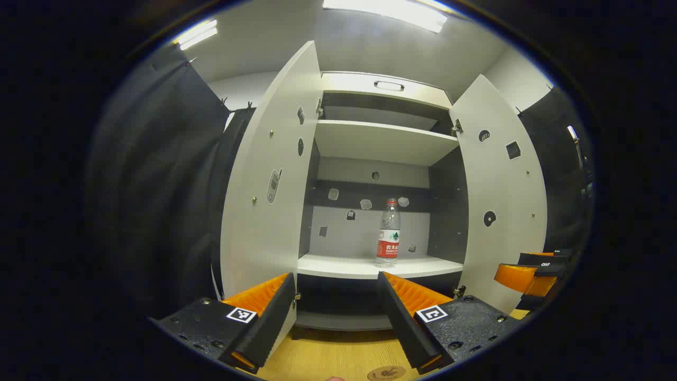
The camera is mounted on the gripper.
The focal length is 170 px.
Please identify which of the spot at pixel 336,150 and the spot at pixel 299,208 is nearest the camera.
The spot at pixel 299,208
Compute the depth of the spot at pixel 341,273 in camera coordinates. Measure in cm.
35.8cm
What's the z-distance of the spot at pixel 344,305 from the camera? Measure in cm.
48.6cm
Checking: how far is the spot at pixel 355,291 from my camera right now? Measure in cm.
58.4cm
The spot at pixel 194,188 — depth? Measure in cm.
65.4cm
